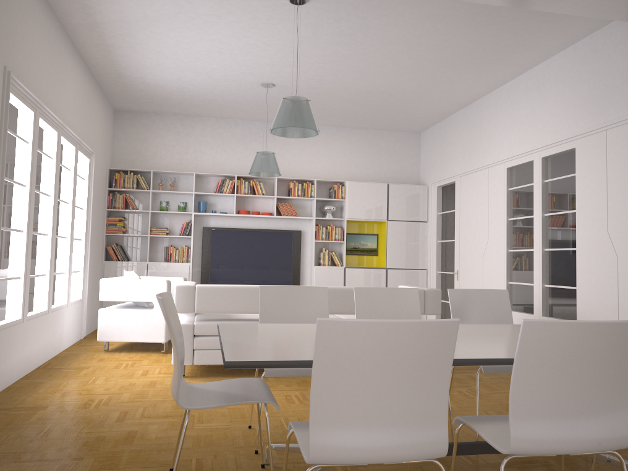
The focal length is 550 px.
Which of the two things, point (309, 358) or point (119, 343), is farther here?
point (119, 343)

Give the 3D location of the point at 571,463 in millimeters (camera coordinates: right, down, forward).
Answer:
(1448, 1284, 3109)

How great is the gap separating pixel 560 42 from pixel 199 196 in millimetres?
5817

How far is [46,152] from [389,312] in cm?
388

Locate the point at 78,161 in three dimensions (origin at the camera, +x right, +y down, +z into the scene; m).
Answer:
(-2.96, -0.93, 6.89)

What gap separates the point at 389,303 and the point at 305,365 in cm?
184

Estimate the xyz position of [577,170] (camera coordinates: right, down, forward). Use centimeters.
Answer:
(277, -68, 575)

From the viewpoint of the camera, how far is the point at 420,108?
8.45 metres

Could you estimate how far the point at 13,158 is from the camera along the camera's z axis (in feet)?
15.0

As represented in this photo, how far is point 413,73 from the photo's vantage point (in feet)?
22.6

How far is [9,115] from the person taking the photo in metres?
4.45

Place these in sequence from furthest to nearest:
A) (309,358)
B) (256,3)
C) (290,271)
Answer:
(290,271) → (256,3) → (309,358)

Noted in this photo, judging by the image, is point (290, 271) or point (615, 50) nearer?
point (615, 50)

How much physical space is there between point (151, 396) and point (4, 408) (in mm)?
1020

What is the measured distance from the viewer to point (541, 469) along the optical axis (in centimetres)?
301

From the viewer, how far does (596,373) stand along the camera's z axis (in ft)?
6.27

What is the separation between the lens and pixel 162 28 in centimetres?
573

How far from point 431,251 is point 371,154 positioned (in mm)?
2046

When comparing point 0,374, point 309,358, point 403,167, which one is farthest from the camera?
point 403,167

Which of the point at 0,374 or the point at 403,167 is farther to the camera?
the point at 403,167

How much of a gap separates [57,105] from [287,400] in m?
3.84

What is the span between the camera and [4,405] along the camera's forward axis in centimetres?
401

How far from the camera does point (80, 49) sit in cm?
636
